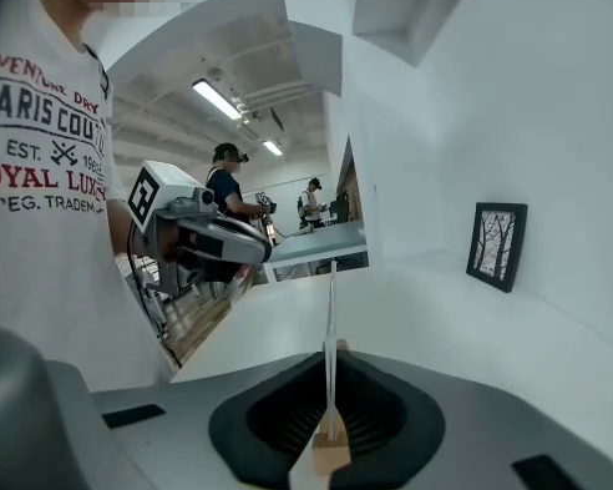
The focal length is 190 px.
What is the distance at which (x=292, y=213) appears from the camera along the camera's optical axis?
15.375 feet

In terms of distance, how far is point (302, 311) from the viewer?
1.205 feet

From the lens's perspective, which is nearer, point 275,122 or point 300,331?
point 300,331

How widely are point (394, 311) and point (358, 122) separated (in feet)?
1.862

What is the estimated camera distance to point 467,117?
10.69 inches

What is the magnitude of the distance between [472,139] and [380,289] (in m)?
0.383

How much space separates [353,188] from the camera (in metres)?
2.491

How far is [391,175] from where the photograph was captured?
0.464 m

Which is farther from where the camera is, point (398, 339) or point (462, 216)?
point (462, 216)

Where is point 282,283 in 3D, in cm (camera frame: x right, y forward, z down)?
(-7.3, 55.0, 11.3)

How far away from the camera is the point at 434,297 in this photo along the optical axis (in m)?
0.288

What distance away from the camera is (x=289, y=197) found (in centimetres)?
468.2

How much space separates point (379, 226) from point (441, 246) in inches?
7.90

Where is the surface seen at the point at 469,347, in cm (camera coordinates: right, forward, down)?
(20.2, 16.4, 12.7)

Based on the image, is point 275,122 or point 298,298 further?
point 275,122

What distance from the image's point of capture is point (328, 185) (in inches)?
175.33

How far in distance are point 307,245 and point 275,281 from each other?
300 mm
